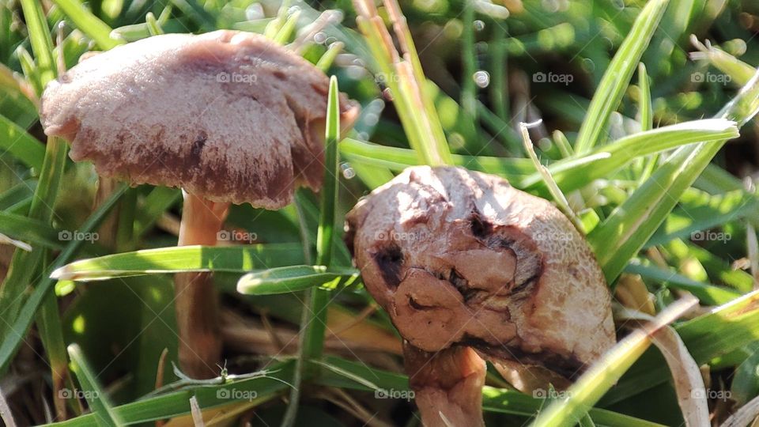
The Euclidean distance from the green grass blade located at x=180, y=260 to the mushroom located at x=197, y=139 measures 1.4 centimeters.
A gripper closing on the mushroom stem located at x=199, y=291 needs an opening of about 0.4 centimeters.
